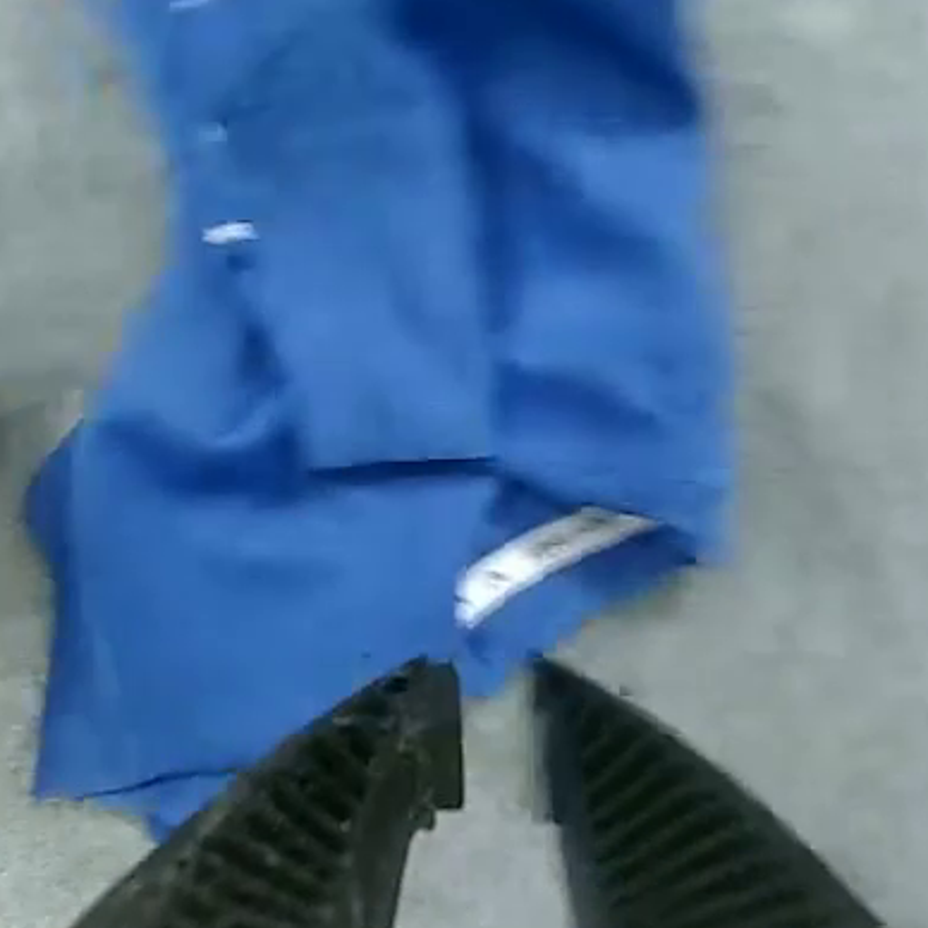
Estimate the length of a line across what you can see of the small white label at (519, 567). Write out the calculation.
True size ≈ 4.9 cm
Edge pixels: (457, 602), (619, 514)
Size in pixels = √((619 − 457)² + (602 − 514)²) = 184 px
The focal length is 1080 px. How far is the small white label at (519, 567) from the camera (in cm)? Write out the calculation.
Distance from the camera = focal length × true size / size in pixels = 1080 × 4.9 / 184 = 28.8 cm
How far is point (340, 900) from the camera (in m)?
0.09
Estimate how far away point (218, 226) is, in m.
0.27
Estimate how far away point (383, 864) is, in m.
0.11
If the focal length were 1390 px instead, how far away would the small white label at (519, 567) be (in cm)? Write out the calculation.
Distance from the camera = focal length × true size / size in pixels = 1390 × 4.9 / 184 = 37.0 cm
